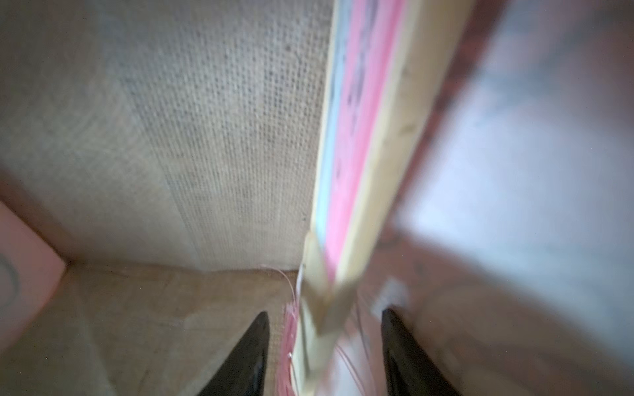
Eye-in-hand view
Prompt: Does the spot at (232, 369) or the spot at (384, 380) sit farther from the camera?
Response: the spot at (384, 380)

Prompt: Camera-to-spot at (419, 340) range (cm)?
Response: 7.9 centimetres

Prompt: how far apart the spot at (419, 340) and the spot at (384, 380)
I need it in cm.
Response: 3.9 centimetres

